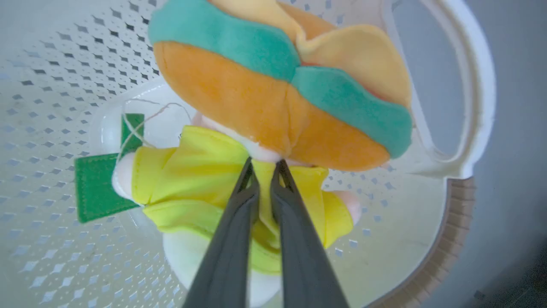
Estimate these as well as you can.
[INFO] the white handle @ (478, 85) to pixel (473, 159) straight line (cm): 3.8
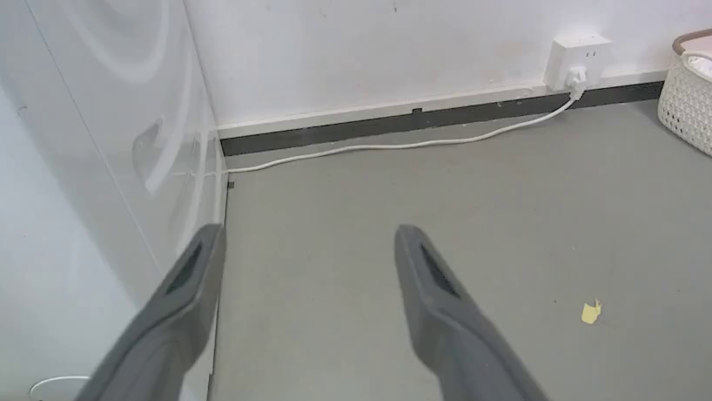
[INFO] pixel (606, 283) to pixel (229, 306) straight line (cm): 53.5
